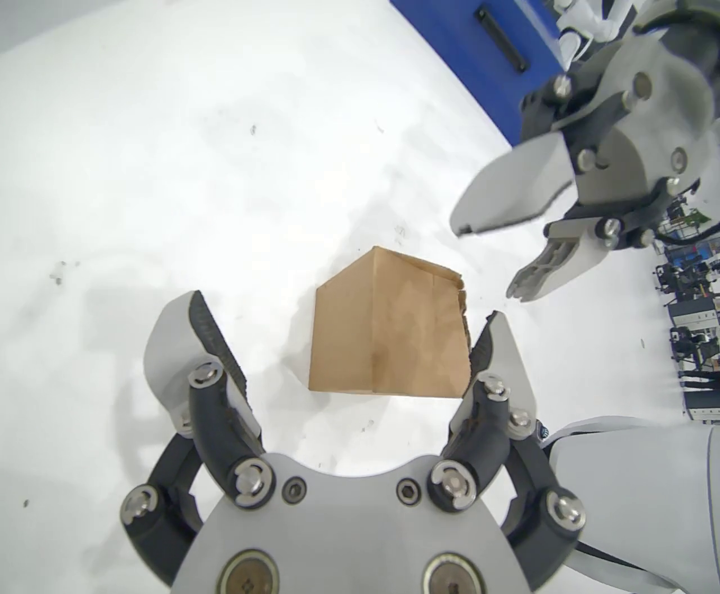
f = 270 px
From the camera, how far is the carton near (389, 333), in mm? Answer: 143
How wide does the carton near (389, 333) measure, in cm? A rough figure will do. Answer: 11
